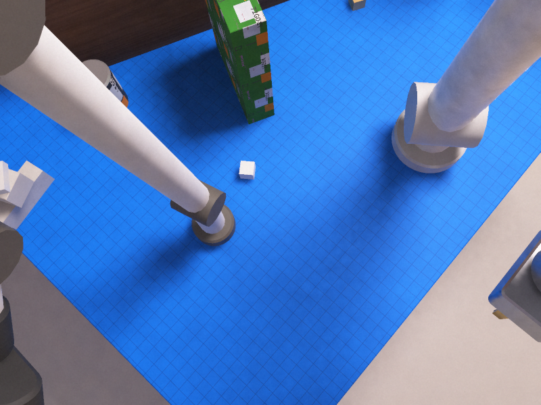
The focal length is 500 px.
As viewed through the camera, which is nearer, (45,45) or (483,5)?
(45,45)

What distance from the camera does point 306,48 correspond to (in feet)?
3.376

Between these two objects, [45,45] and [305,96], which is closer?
[45,45]

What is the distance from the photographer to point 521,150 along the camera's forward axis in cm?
94.9

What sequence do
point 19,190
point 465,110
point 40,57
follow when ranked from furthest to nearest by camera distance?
point 19,190, point 465,110, point 40,57

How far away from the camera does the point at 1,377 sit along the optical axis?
0.441 m

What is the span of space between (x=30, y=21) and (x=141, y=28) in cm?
76.2

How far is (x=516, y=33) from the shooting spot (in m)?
0.514

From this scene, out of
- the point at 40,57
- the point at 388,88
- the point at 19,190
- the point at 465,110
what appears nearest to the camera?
the point at 40,57

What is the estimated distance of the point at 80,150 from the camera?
98.9 cm

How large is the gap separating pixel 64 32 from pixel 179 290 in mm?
512

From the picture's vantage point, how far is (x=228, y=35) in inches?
28.54

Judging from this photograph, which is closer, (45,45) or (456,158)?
(45,45)

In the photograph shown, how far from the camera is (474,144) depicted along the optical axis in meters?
0.836

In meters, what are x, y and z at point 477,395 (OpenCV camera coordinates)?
(0.675, 0.630, 1.636)

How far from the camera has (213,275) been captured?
0.910 metres

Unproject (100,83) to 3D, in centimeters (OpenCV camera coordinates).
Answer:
(-12.8, -9.0, 37.7)

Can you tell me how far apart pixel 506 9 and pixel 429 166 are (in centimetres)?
43.0

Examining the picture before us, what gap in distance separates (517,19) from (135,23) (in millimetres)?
697

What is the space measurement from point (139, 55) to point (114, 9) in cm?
14.9

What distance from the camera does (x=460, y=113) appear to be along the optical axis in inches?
28.88

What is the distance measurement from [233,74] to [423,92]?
330mm

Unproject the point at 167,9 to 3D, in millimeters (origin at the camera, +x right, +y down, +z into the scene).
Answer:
(-195, -367, 950)
